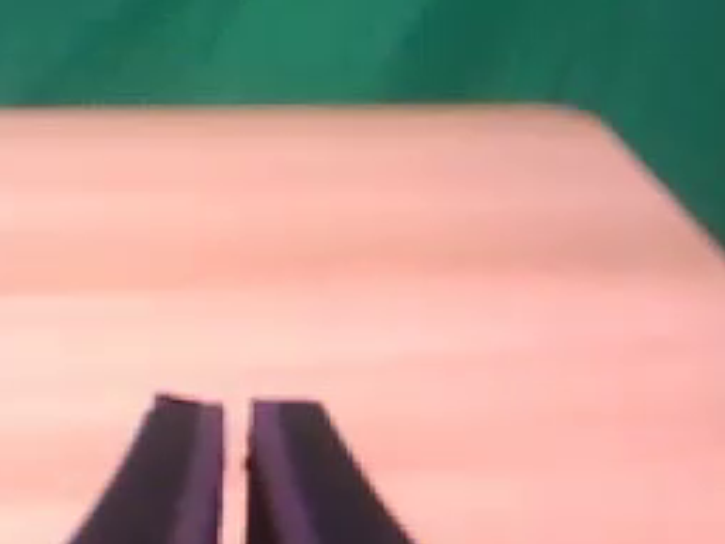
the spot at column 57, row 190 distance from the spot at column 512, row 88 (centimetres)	45.7
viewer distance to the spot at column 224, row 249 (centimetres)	69.2
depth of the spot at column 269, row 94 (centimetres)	105.1
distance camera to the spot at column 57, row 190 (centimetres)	72.1
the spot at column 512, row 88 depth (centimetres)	107.2
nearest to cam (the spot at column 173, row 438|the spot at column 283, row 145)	spot at column 173, row 438
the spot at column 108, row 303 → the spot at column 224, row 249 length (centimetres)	7.6
